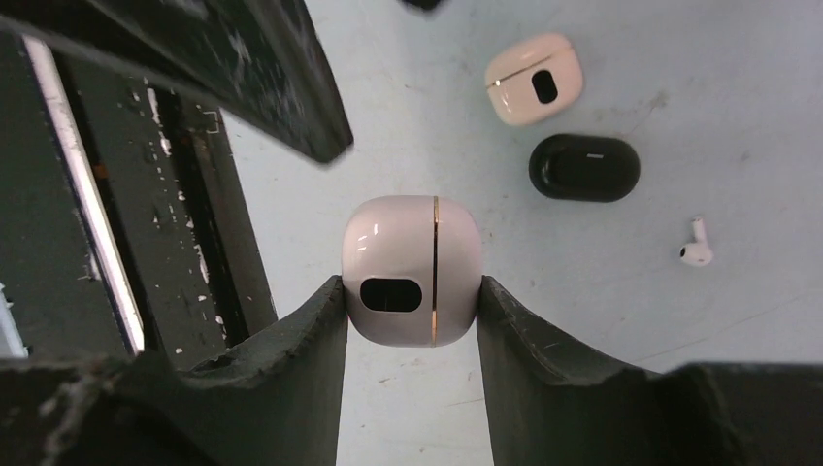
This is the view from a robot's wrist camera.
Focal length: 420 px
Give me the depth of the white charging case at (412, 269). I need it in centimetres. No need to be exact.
12
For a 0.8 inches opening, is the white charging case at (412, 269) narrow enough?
Nope.
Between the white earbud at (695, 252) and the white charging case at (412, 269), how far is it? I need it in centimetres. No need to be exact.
24
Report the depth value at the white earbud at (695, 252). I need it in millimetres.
273
